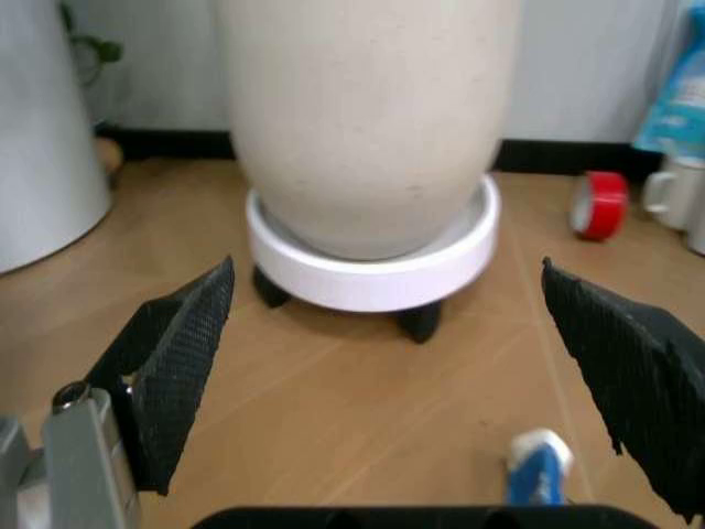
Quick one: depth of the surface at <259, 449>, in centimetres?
38.8 cm
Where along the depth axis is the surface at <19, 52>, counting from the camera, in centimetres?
58.5 cm
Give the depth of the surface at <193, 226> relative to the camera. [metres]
0.735 m
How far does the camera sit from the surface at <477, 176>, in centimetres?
43.0 cm
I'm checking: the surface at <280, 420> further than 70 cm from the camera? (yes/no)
No
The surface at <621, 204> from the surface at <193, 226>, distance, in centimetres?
79.1 cm
